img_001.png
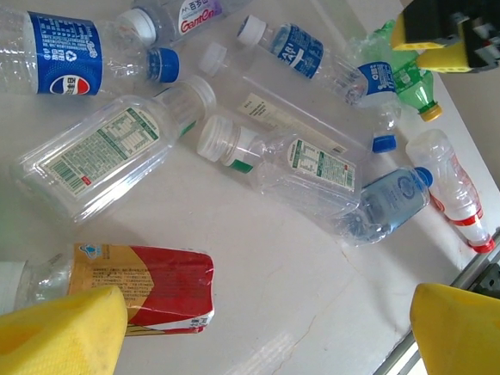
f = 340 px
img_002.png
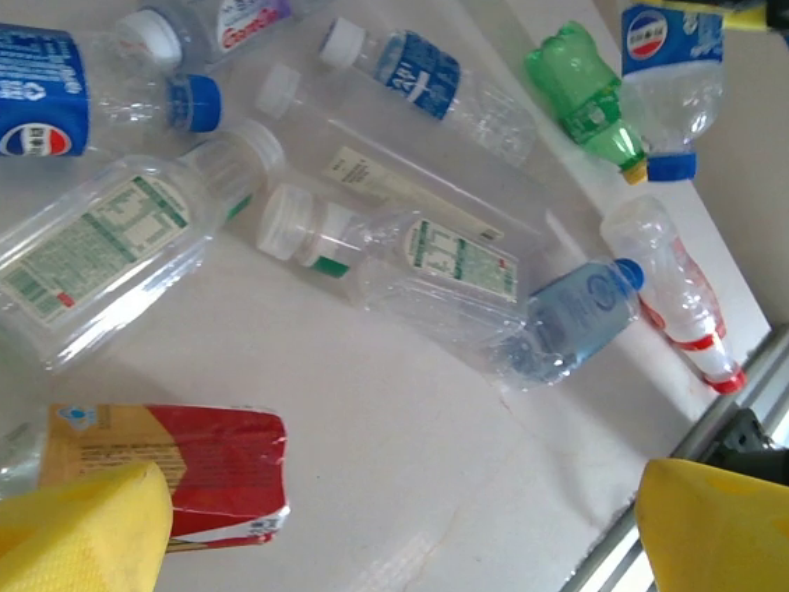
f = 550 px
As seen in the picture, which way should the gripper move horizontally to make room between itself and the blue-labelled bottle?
right

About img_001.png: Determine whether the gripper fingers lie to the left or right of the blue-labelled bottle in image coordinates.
right

